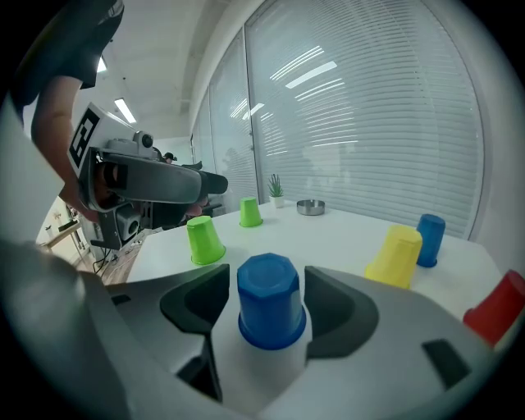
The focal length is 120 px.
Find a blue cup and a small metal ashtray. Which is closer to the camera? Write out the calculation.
Blue cup: at (268, 277), depth ≈ 7.8 cm
Small metal ashtray: at (308, 207), depth ≈ 37.9 cm
Compare the depths: 7.8 < 37.9
Closer to the camera: blue cup
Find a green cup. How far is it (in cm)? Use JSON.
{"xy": [207, 247], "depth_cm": 19.5}
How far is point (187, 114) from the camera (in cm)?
324.8
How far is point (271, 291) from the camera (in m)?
0.071
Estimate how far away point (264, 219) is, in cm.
39.0
